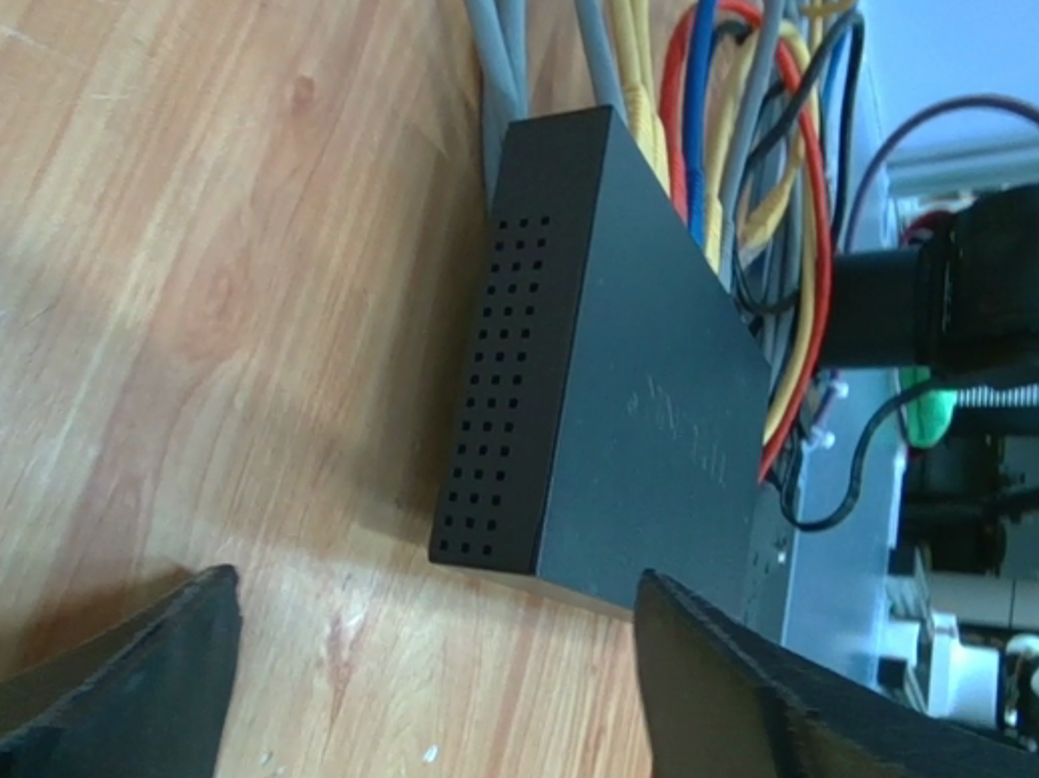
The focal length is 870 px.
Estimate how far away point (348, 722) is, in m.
0.18
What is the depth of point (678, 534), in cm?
23.1
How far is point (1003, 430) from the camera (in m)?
4.06
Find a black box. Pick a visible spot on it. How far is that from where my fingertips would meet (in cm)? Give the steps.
Where the fingertips would meet: at (434, 594), depth ~ 14.9 cm
Black box: at (602, 488), depth ~ 18.6 cm
Forward = object depth - fingertip depth = 18.6 - 14.9 = 3.7 cm
Right of the fingertips ~ 3.6 cm
Down from the fingertips ~ -1.8 cm
Straight-line distance = sqrt(forward**2 + right**2 + down**2) = sqrt(3.7**2 + 3.6**2 + (-1.8)**2) = 5.5 cm
